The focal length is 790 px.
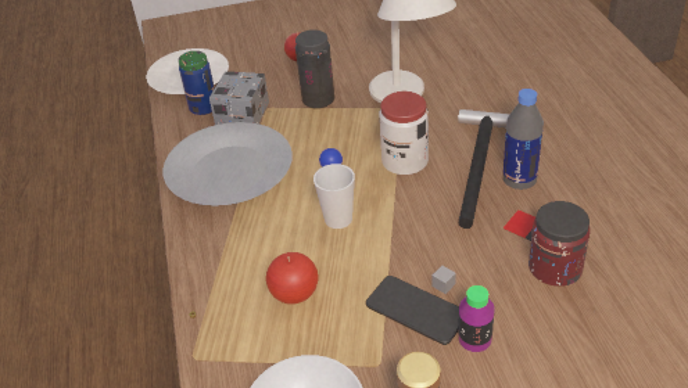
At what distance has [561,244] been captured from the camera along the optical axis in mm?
1154

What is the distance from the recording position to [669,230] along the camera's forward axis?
1287 millimetres

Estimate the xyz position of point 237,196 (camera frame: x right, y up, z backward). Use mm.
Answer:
(-188, -3, -1411)

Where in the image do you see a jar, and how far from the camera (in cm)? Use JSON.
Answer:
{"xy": [315, 68], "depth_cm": 153.1}

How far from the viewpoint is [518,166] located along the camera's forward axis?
1.352 meters

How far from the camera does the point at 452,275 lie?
121.7cm

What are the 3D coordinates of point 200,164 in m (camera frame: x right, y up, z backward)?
(-0.269, 0.056, -1.493)

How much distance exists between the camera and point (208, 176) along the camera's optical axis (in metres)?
1.465

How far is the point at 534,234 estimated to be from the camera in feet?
3.883

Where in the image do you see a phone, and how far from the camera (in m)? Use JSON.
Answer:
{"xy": [415, 309], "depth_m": 1.195}

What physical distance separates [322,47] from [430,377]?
76.1cm

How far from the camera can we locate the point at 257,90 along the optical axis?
1.553 m

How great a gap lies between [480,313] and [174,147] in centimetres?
70.3

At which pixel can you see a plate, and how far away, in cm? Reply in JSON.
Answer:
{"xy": [228, 164], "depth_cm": 148.7}

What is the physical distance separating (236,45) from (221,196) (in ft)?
1.715

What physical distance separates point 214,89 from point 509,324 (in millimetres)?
748

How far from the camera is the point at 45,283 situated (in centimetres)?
235.4
